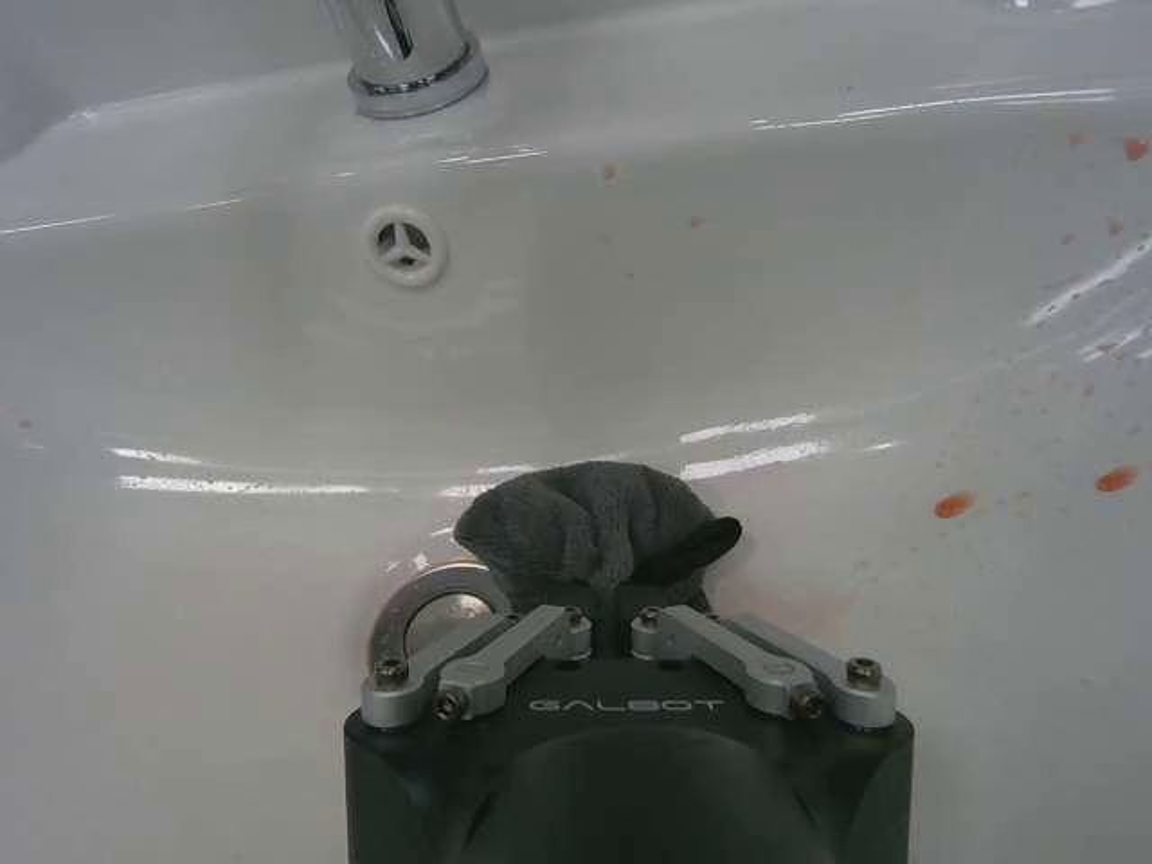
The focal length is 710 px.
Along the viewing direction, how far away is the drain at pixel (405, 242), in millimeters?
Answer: 230 mm
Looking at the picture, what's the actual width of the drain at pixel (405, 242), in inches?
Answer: 1.0 in
